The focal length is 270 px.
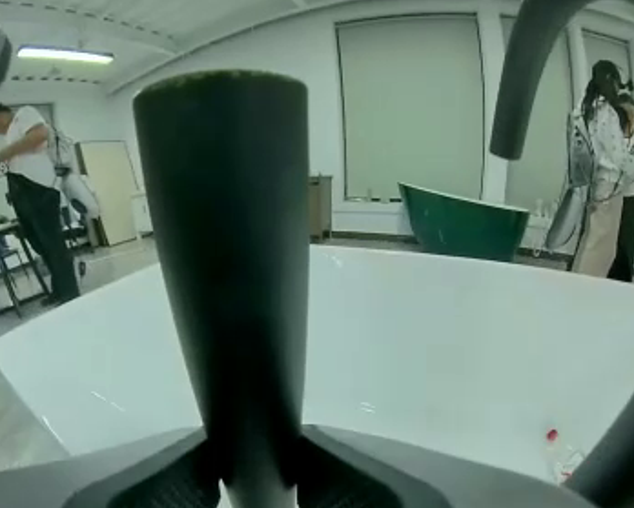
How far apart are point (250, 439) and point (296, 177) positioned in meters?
0.078

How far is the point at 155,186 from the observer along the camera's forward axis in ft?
0.174

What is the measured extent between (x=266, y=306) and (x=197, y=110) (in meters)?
0.045

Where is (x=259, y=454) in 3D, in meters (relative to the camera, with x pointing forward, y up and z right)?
(0.076, -0.066, -0.017)

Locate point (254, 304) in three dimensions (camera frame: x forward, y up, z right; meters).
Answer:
(0.062, -0.012, -0.014)

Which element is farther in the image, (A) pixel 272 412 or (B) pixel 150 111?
(A) pixel 272 412

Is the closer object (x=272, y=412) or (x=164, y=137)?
(x=164, y=137)

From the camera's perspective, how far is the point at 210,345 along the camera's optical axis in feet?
0.207

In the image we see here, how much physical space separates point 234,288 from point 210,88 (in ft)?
0.138

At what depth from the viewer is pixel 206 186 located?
0.171 feet

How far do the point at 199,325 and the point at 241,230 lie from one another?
2.7 centimetres

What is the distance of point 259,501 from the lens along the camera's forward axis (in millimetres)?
83

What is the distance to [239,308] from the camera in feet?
0.199

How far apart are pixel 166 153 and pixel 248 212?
21mm

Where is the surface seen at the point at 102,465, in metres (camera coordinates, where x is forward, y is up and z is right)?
(0.047, -0.058, -0.056)

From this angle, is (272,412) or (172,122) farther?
(272,412)

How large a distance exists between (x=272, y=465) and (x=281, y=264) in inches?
2.88

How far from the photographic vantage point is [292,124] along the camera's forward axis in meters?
0.059

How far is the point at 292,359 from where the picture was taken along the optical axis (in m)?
0.073

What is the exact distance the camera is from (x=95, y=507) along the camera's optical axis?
0.033 m

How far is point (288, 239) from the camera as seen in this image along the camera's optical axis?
64 mm
